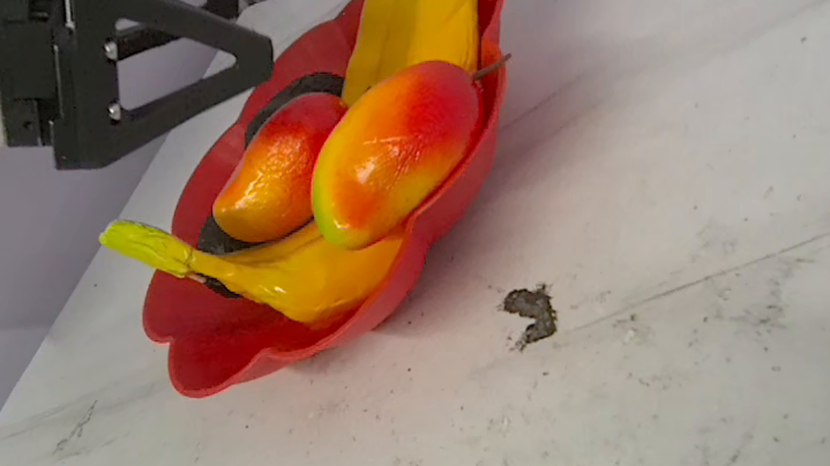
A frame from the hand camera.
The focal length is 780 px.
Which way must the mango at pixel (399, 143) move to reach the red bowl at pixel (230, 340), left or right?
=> left
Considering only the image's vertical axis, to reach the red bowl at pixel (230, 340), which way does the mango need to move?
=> down
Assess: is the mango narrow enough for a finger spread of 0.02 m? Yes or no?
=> no
